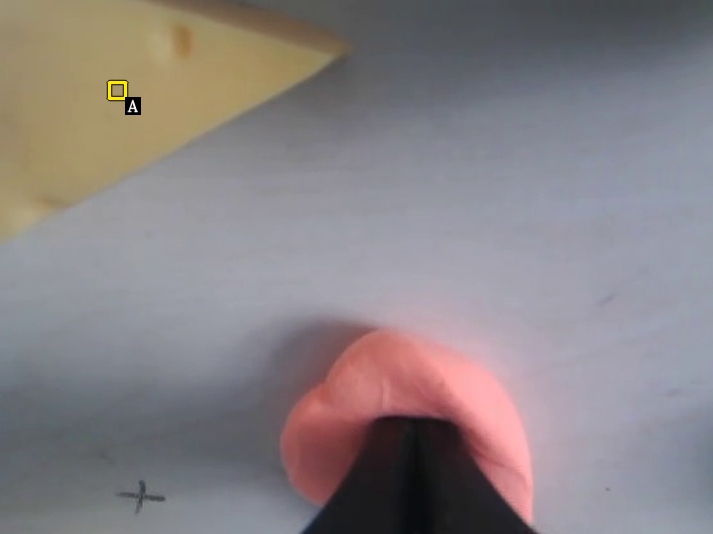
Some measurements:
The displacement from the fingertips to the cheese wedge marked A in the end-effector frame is 3.6 centimeters to the left, 6.9 centimeters up and 2.3 centimeters back.
